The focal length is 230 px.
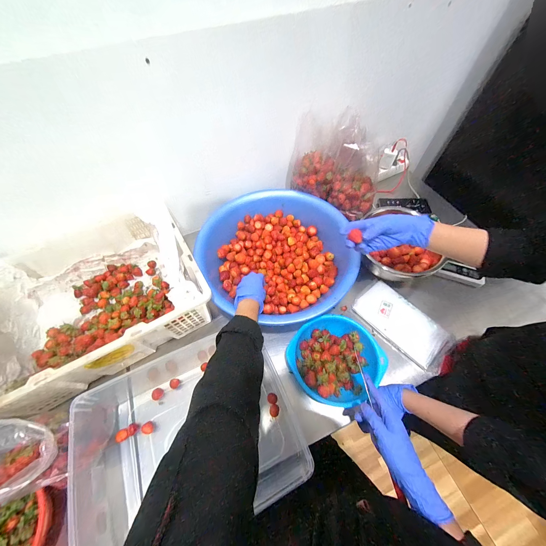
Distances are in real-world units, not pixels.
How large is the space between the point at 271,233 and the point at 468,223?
0.643 meters

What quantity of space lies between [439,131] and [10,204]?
129.0 cm

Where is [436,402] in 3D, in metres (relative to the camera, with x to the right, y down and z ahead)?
(0.301, 0.239, 0.430)

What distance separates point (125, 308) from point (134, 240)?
202 millimetres

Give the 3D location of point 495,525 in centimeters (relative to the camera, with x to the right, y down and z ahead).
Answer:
(87.2, 99.3, 91.8)

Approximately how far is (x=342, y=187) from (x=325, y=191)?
52 mm

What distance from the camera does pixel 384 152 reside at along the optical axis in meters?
0.822

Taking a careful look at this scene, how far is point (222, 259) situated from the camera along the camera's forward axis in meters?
0.651

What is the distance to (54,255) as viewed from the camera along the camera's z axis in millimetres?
596

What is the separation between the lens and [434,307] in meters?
0.666

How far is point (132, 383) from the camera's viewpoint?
0.543 m

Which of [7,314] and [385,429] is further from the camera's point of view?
[7,314]

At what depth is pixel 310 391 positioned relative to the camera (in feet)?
1.584

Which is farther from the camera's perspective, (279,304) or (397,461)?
(279,304)

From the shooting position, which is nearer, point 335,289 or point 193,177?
point 335,289

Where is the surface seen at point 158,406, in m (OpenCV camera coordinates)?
(-0.258, 0.299, 0.524)

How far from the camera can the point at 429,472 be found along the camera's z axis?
1078mm

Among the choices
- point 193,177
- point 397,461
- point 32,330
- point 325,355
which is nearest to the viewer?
point 397,461

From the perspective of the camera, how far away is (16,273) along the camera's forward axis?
56.9cm

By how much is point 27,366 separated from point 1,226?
0.331 m

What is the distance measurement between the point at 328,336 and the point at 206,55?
0.877 m

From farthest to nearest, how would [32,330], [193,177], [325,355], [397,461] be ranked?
[193,177] → [32,330] → [325,355] → [397,461]

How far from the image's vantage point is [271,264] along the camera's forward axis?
67.9 centimetres
